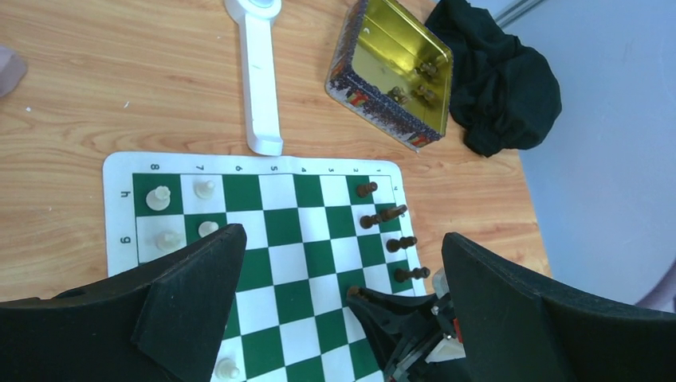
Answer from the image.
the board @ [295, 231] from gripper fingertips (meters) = 0.214
